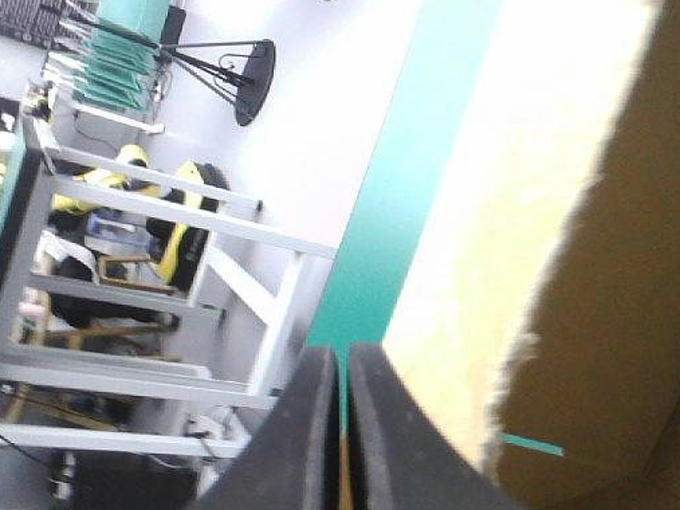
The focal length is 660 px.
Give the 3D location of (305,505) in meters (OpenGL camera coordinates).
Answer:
(-0.004, -0.026, -0.072)

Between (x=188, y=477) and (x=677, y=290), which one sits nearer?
(x=677, y=290)

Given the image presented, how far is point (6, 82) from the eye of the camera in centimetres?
437.9

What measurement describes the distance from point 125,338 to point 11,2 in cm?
243.2

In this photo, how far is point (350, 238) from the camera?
2.265ft

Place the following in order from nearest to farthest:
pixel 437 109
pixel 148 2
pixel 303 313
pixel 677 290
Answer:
1. pixel 677 290
2. pixel 437 109
3. pixel 303 313
4. pixel 148 2

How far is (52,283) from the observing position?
322.8 cm

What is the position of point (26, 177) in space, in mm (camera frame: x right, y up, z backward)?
(-995, 246, -2100)

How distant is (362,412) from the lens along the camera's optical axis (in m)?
0.093

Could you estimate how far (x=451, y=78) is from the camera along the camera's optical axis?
59.2cm

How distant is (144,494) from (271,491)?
3.013 m

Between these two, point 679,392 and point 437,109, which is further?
point 437,109

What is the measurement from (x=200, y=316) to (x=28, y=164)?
155.9 centimetres

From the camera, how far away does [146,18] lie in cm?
358.5

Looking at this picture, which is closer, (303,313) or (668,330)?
(668,330)

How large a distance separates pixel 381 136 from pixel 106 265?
3416 mm

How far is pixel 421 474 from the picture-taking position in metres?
0.078

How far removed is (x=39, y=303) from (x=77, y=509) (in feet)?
3.707

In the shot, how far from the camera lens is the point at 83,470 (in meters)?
2.706

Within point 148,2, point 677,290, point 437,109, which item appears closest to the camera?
point 677,290

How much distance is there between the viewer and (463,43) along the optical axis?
58.7cm

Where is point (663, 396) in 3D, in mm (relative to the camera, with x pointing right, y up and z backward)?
(167, -73, -352)
